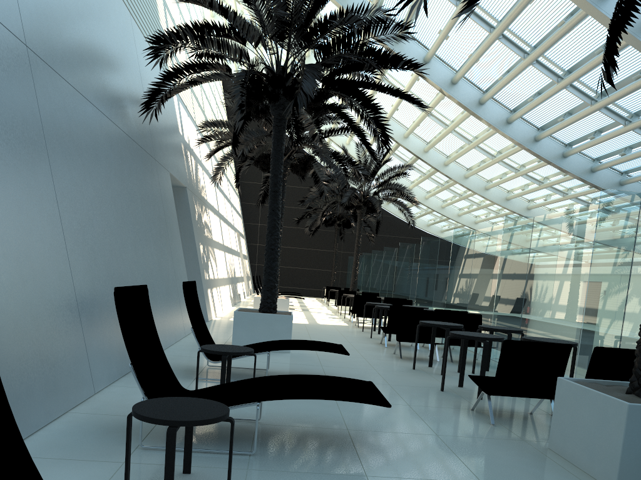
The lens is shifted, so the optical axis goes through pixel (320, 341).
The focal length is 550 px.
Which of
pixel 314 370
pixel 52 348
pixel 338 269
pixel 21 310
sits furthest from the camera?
pixel 338 269

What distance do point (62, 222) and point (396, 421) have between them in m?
3.74

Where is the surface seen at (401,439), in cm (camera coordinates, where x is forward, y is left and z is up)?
(473, -70, -85)

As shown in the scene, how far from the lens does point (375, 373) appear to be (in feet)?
26.3

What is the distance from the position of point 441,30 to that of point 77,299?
12315 millimetres

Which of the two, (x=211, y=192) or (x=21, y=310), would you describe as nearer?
(x=21, y=310)

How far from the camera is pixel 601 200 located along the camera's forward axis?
6459 mm

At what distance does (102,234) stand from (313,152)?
9699 mm

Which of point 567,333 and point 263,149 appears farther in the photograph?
point 263,149

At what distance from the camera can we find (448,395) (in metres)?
6.84

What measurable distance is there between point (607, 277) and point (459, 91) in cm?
1068

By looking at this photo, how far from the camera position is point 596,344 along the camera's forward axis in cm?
668

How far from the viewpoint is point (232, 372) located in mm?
7185

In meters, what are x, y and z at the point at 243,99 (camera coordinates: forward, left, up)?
(7.60, 1.08, 3.38)

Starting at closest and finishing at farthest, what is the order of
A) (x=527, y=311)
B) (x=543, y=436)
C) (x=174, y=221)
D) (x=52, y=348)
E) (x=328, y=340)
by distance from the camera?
(x=52, y=348) < (x=543, y=436) < (x=527, y=311) < (x=174, y=221) < (x=328, y=340)

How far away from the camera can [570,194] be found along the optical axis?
18622mm

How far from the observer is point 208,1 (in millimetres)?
7890

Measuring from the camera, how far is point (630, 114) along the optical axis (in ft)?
41.9

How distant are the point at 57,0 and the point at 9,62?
1.99 meters

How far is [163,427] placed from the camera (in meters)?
4.50

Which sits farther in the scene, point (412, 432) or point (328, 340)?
point (328, 340)

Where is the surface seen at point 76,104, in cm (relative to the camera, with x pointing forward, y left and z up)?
(608, 273, 264)

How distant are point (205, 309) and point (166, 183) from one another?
365cm
